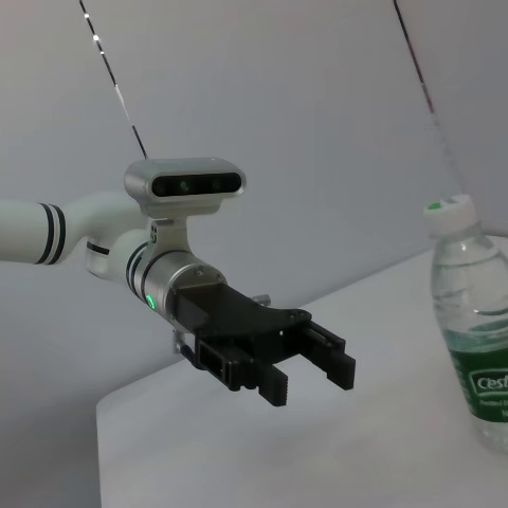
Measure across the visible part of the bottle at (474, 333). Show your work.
Actual size: about 17.8 cm
Edges: (462, 194), (483, 437)
Size in the image = sqrt((483 - 462)^2 + (437 - 194)^2) = 244 px
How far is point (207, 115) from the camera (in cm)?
88.0
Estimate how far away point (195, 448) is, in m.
0.639
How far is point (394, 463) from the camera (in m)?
0.489
